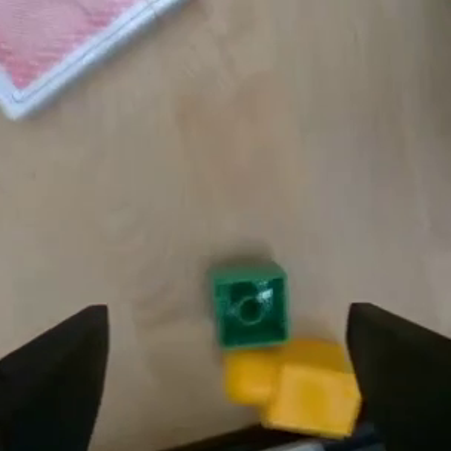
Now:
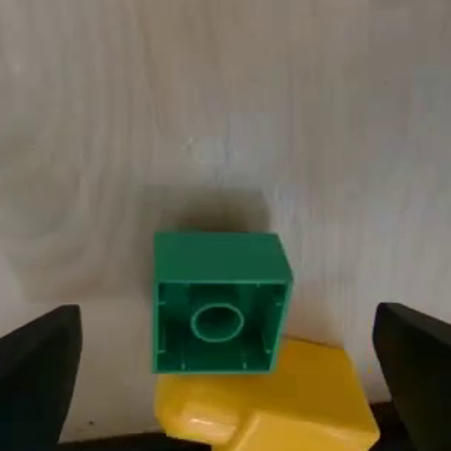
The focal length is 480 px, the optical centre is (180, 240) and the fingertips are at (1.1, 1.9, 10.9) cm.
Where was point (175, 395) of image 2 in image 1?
[234, 368]
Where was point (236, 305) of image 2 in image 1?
[258, 296]
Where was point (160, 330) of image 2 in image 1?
[222, 331]
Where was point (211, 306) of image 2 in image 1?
[245, 299]
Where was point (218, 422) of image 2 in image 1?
[261, 383]
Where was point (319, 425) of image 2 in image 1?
[323, 373]
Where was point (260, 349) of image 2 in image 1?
[277, 324]
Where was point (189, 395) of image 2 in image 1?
[241, 367]
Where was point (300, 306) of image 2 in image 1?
[304, 315]
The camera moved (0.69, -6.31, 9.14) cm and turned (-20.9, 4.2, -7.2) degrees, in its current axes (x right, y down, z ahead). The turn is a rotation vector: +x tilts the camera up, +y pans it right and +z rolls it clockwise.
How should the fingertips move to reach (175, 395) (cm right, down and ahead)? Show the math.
In image 1: (234, 368)
Lens distortion: small
Corrected for the turn = (234, 368) rotated by (20.9, -4.2, 7.2) degrees = (192, 193)
Shift in y = 193 - 395 = -202 px
Pixels from centre = 193 - 240 = -47 px
Depth = (focal length · move down - pixels from centre · move ahead) / shift = (480 · (-6.31) - (-47) · 9.14) / (-202) = (-3028.8 - (-429.58)) / (-202) = -2599.22 / (-202) = 12.9 cm
Right of the camera = (x - centre x) · depth / focal length = (175 - 180) · 12.9 / 480 = -0.1 cm
Down from the camera = (y - centre y) · depth / focal length = (395 - 240) · 12.9 / 480 = 4.2 cm
Offset = (right, down, depth) - fingertips = (-0.1, 4.2, 12.9) - (1.1, 1.9, 10.9) = (-1.2, 2.3, 2.0) cm
Between the fingers? no
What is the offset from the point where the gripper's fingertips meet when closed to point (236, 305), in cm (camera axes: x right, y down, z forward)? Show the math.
In image 1: (258, 296)
Lens distortion: small
Corrected for the turn = (258, 296) rotated by (20.9, -4.2, 7.2) degrees = (227, 126)
Shift in y = 126 - 305 = -179 px
Pixels from centre = 126 - 240 = -114 px
Depth = (focal length · move down - pixels from centre · move ahead) / shift = (480 · (-6.31) - (-114) · 9.14) / (-179) = (-3028.8 - (-1041.96)) / (-179) = -1986.84 / (-179) = 11.1 cm
Right of the camera = (x - centre x) · depth / focal length = (236 - 180) · 11.1 / 480 = 1.3 cm
Down from the camera = (y - centre y) · depth / focal length = (305 - 240) · 11.1 / 480 = 1.5 cm
Offset = (right, down, depth) - fingertips = (1.3, 1.5, 11.1) - (1.1, 1.9, 10.9) = (0.2, -0.4, 0.2) cm
Between the fingers? yes
